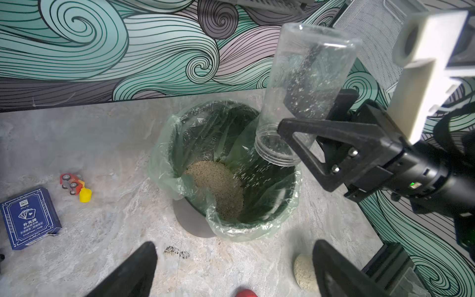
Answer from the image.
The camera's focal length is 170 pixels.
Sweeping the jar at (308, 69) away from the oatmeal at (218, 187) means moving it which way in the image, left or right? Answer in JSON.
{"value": "right"}
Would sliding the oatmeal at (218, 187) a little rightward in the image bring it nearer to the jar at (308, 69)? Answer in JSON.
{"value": "yes"}
